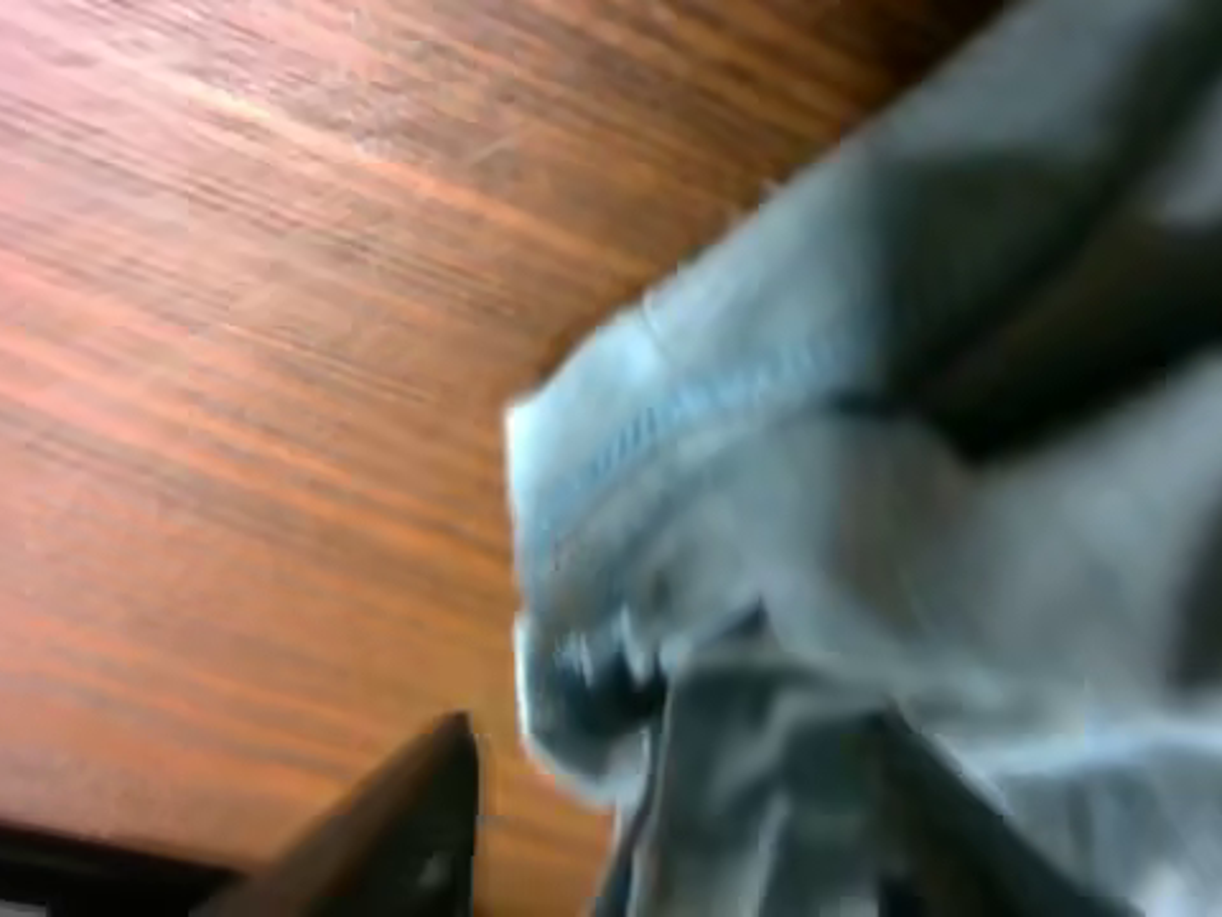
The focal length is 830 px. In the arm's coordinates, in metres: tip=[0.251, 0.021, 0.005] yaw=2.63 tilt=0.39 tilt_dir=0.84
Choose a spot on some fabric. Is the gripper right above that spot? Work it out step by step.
Fabric: pixel (1001, 480)
Going straight down, the gripper lands at: (671, 739)
Error right in the picture ≈ 0.029 m
Error up in the picture ≈ 0.037 m
Picture right, in the arm's axes = (cos(yaw), sin(yaw)) = (cos(2.63), sin(2.63)) = (-0.872, 0.490)
Picture up, in the arm's axes = (-sin(yaw), cos(yaw)) = (-0.490, -0.872)
Move = error right × picture right + error up × picture up = 0.029 × (-0.872, 0.490) + 0.037 × (-0.490, -0.872) = (-0.043, -0.018) m
Goal = tip + move = (0.251, 0.021) + (-0.043, -0.018) = (0.208, 0.003) m
Distance to move = √((-0.043)² + (-0.018)²) = 0.047 m
Lined up (within 0.02 m)? 0.047 ≥ 0.02, so no
